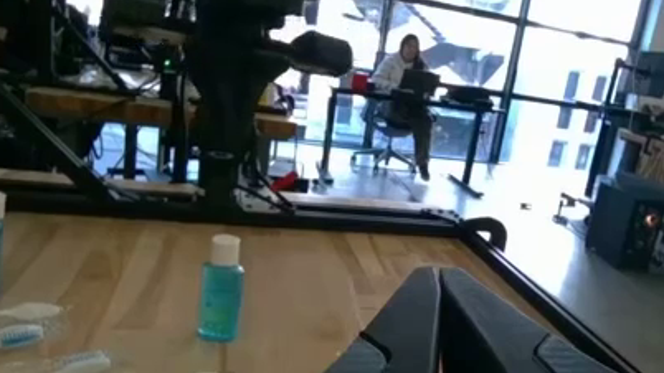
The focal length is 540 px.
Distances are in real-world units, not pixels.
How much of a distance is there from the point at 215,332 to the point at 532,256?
2.93m

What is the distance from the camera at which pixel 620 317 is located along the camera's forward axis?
2.44 metres

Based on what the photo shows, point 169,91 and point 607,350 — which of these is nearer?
point 607,350

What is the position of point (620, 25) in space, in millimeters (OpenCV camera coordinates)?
(2633, -1479, 4653)

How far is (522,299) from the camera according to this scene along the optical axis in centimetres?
61.6

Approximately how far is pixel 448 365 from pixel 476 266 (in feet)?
2.11

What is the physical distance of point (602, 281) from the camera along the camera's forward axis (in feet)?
9.32

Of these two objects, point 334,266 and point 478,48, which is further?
point 478,48

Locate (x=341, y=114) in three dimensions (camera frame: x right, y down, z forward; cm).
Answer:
(8.7, -58.5, 443.2)

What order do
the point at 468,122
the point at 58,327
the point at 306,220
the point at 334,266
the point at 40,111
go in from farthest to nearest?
the point at 468,122 > the point at 40,111 > the point at 306,220 > the point at 334,266 > the point at 58,327

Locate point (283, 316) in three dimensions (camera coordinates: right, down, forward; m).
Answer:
(-0.046, 0.125, 0.525)

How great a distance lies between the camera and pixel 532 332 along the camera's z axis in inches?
2.84

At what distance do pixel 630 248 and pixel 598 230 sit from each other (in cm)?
25.8

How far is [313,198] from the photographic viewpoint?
0.85 meters

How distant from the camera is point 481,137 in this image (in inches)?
189.76

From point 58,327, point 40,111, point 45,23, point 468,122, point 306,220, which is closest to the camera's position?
point 58,327

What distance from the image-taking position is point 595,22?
464.3 cm

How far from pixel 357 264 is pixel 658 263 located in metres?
3.22

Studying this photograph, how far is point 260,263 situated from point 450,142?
4198 mm

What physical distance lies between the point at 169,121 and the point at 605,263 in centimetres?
271.9

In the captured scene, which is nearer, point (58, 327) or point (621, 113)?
point (58, 327)

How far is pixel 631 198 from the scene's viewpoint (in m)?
3.04

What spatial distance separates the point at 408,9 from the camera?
4.56 metres
